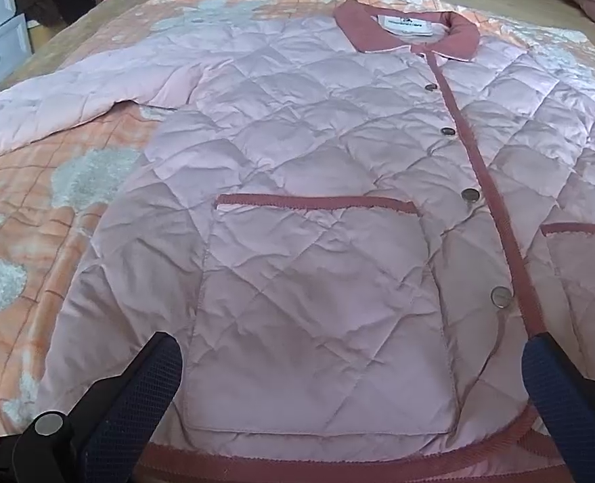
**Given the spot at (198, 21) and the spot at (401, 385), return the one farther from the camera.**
the spot at (198, 21)

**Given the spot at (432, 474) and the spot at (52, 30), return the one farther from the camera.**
the spot at (52, 30)

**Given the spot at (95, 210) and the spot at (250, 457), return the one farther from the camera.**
the spot at (95, 210)

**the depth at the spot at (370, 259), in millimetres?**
265 millimeters

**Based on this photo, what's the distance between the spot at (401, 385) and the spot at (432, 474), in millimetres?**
55 millimeters

